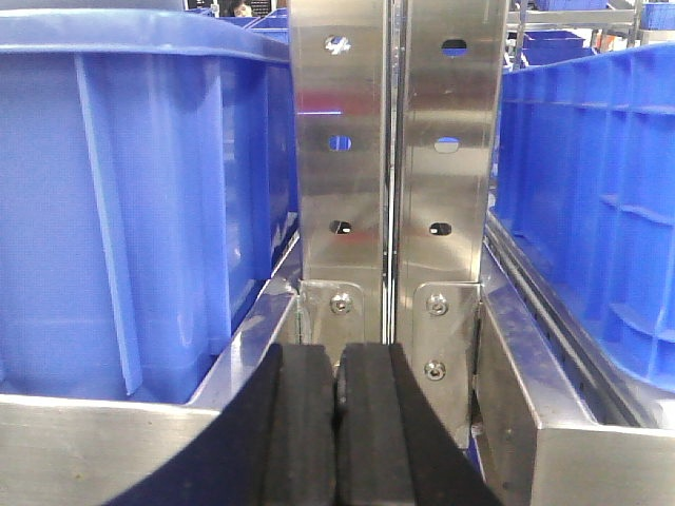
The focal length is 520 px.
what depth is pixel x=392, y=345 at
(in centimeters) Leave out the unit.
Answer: 11
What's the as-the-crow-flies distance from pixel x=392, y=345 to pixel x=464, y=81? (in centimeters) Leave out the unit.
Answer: 19
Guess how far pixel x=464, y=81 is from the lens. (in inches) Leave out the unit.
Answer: 10
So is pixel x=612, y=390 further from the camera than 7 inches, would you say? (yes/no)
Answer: yes
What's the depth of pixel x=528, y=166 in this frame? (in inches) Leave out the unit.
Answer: 18
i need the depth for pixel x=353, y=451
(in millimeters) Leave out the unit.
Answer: 78
